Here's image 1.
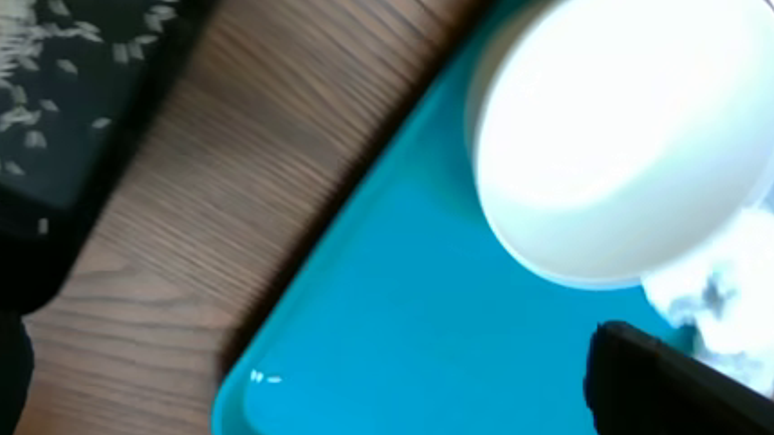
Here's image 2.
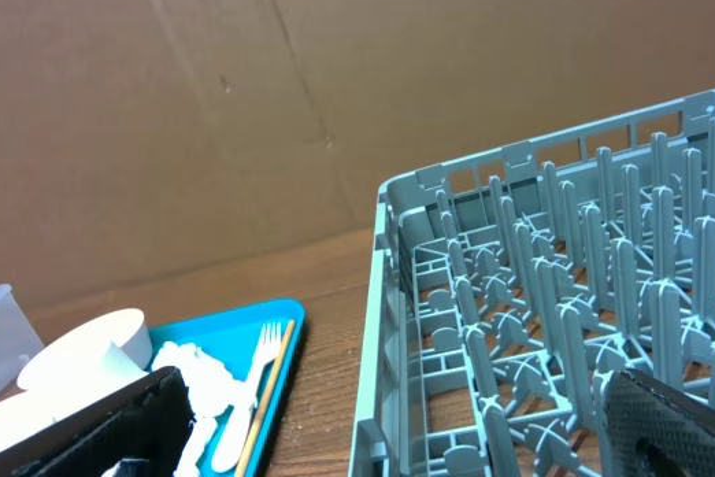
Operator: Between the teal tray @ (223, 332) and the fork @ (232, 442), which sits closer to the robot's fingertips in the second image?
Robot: fork
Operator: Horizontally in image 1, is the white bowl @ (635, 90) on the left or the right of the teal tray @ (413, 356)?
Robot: right
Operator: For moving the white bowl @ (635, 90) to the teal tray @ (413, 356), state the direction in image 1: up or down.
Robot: down
